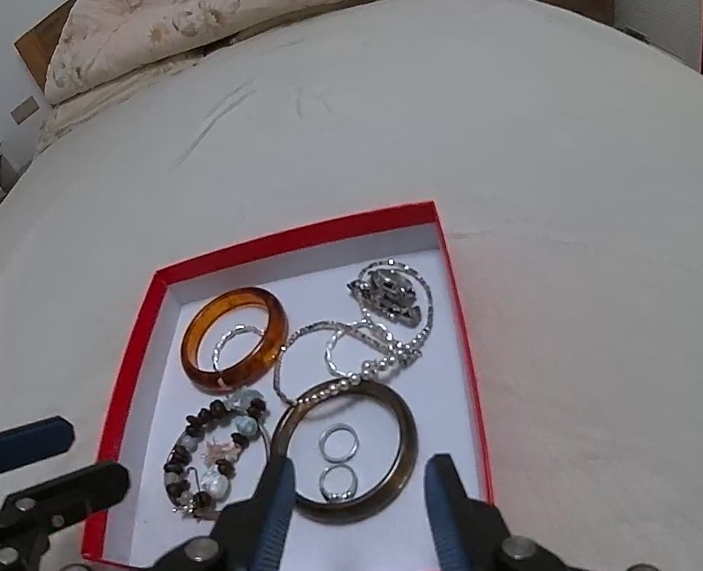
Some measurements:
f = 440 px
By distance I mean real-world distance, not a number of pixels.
Let me check the distance from pixel [11, 257] to pixel [99, 548]. A rough figure will do. Write numbers in words.
Answer:
sixty-eight centimetres
Is pixel [548, 184] nearer the camera than pixel [11, 257] is? Answer yes or no.
Answer:
yes
Is pixel [15, 228] farther from the camera than pixel [109, 520]? Answer yes or no.
Answer:
yes
What's the camera's distance to pixel [136, 520]? A rough figure will do. Write numbers in words.
Answer:
twenty-one centimetres
What's the z-distance of pixel [179, 484] from the camera? A rough figure will do. Write numbers in words.
Answer:
twenty-one centimetres
Tell me how far into the scene pixel [99, 548] sits, measured from the camera. A rough figure will do. Write numbers in words.
Answer:
eighteen centimetres
